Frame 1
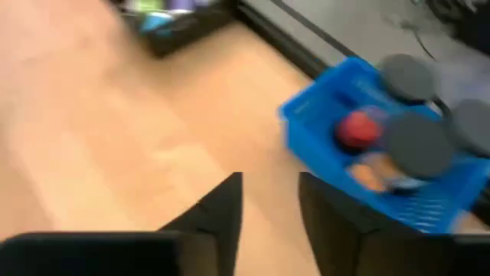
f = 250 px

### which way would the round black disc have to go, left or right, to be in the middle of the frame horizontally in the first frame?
Left.

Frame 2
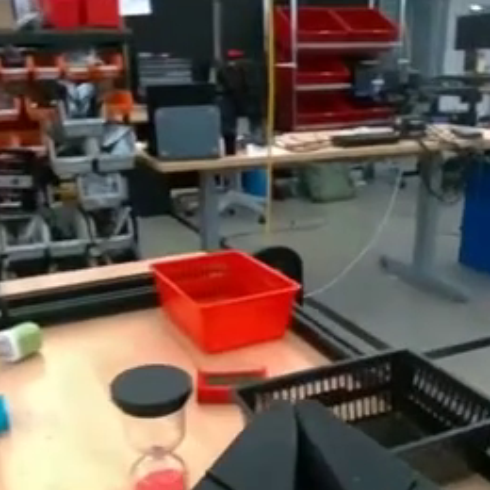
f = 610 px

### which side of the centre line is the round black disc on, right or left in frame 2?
Left.

